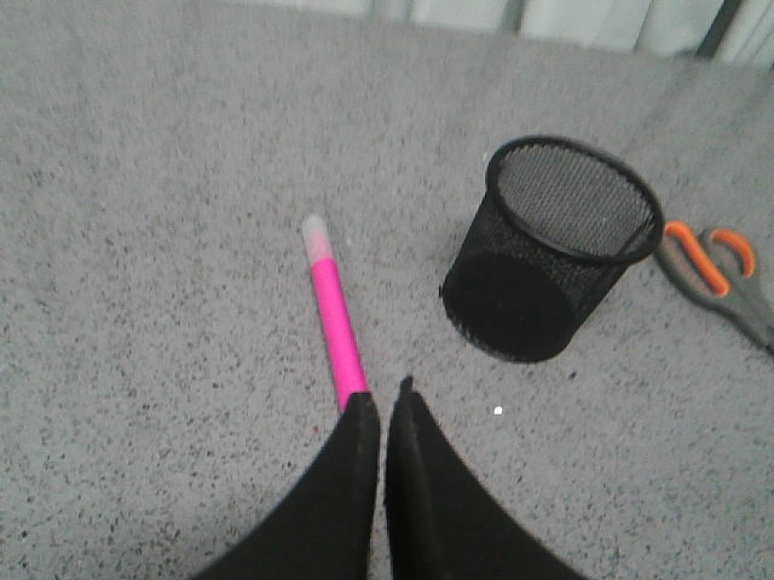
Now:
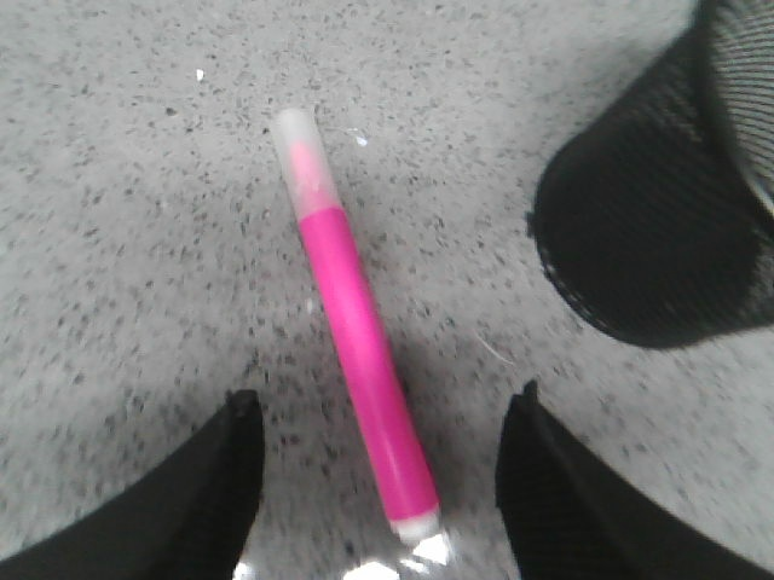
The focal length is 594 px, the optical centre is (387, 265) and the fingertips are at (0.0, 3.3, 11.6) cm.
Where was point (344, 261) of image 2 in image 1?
[333, 284]
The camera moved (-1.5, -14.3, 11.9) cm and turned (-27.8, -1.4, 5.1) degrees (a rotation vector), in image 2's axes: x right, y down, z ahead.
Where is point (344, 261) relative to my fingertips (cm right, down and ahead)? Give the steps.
Match in image 1: (333, 284)
Lens distortion: small
Corrected for the turn = (333, 284) rotated by (27.8, 1.4, -5.1) degrees = (331, -19)
Parallax in y = -19 - 261 = -280 px
Pixels from centre = -19 - 265 = -284 px
Depth = (focal length × move down - pixels from centre × move ahead) / parallax = (594 × (-14.3) - (-284) × 11.9) / (-280) = (-8494.2 - (-3379.6)) / (-280) = -5114.6 / (-280) = 18.3 cm
Right of the camera = (x - centre x) × depth / focal length = (344 - 387) × 18.3 / 594 = -1.3 cm
Down from the camera = (y - centre y) × depth / focal length = (261 - 265) × 18.3 / 594 = -0.1 cm
From the fingertips = (right, down, depth) - fingertips = (-1.3, -0.1, 18.3) - (0.0, 3.3, 11.6) = (-1.3, -3.4, 6.7) cm
Between the fingers? no
